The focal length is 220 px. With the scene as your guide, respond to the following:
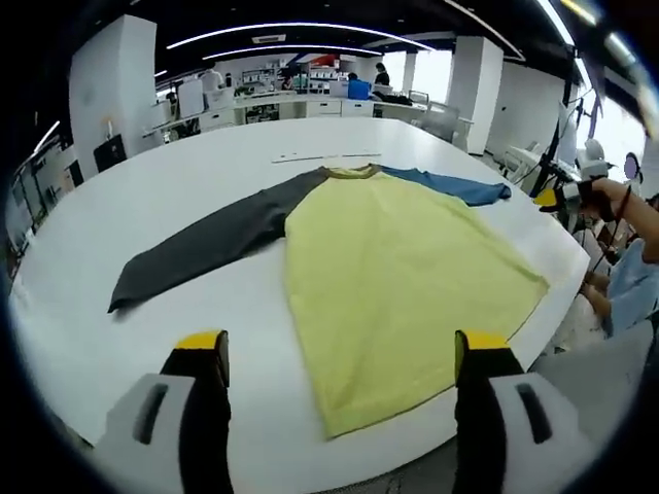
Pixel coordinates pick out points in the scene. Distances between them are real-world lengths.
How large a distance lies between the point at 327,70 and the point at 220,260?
246.98 inches

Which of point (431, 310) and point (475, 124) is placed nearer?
point (431, 310)

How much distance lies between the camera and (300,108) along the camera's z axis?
86.50 inches

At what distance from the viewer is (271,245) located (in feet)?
0.882

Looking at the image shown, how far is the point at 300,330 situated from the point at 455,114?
121.15 inches

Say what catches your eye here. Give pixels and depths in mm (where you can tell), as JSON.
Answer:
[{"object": "white table", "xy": [124, 226]}, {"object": "garment", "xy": [396, 273], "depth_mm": 243}, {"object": "blue sleeve", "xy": [453, 185], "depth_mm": 445}, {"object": "dark grey sleeve", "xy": [211, 242], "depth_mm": 263}]

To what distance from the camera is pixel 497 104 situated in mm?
3176

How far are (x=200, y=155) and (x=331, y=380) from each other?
698mm

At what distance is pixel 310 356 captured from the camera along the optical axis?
0.168m

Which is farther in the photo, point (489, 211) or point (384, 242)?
point (489, 211)

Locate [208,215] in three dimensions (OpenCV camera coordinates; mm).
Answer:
(-216, -43, 311)

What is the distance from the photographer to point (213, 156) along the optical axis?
1.722ft

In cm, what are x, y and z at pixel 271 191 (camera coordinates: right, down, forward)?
(-12.1, -8.8, 36.7)

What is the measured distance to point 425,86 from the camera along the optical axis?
4.361 m

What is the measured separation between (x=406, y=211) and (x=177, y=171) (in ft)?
1.958

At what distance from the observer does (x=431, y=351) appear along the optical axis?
171 millimetres

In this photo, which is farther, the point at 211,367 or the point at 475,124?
the point at 475,124

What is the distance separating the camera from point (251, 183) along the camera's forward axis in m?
0.396
